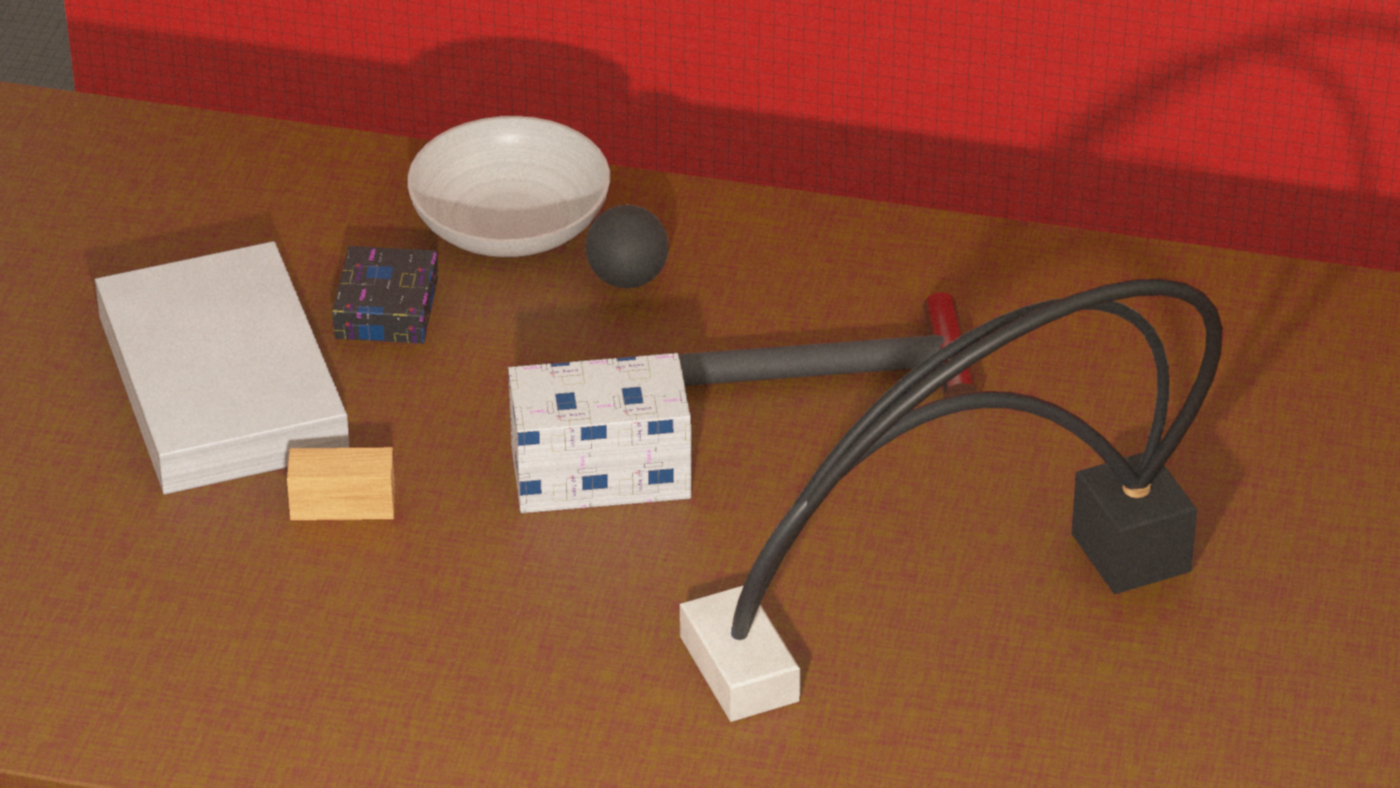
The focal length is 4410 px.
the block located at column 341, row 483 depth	330 centimeters
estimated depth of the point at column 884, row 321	350 centimeters
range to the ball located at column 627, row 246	349 centimeters
